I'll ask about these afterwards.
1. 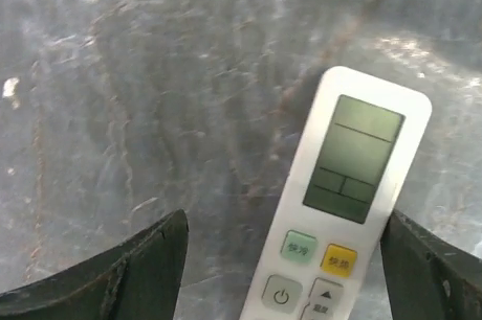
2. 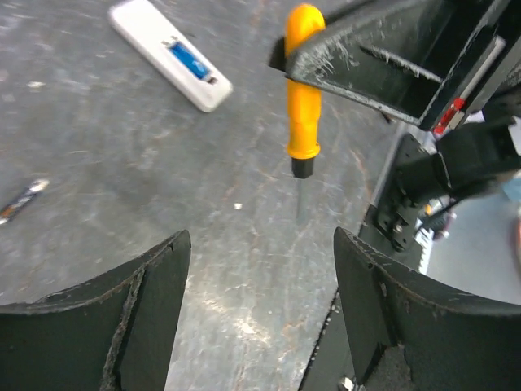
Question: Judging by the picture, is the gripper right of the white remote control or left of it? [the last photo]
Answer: Right.

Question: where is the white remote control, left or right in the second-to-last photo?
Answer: Right.

